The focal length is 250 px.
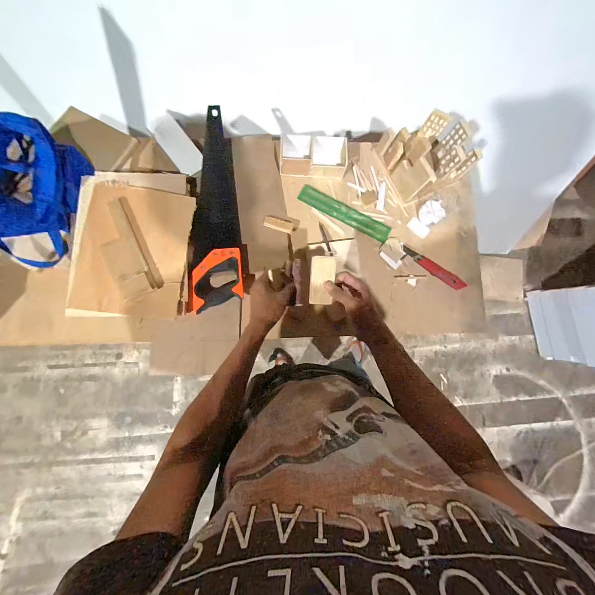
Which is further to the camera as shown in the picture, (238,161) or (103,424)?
(103,424)

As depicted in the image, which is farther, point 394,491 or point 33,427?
point 33,427

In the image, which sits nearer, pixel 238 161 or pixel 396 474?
pixel 396 474

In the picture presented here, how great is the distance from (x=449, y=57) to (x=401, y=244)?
1353mm

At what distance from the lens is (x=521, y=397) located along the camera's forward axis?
1.311m

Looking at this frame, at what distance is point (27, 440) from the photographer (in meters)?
1.095

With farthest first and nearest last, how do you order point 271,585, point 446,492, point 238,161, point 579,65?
point 579,65
point 238,161
point 446,492
point 271,585

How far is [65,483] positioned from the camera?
3.737 feet

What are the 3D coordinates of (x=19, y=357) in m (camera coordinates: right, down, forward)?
(-1.167, 0.253, 1.061)

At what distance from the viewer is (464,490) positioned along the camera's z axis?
0.200 metres

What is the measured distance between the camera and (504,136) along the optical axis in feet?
4.270

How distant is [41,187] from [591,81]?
1869 mm

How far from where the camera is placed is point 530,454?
4.152ft

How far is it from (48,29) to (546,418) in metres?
2.578

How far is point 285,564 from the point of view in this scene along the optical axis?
0.157m

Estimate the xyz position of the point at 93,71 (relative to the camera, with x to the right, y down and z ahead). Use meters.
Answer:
(-0.738, -0.817, 0.915)

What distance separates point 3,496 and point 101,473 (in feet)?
1.186

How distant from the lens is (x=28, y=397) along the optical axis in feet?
3.622

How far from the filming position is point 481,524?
0.573ft

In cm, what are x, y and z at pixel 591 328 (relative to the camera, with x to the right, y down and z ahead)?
(123.9, 13.2, 106.5)

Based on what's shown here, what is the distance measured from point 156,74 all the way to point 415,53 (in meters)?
1.296

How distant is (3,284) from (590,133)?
6.767ft

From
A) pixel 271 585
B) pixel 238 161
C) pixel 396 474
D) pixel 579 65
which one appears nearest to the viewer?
pixel 271 585
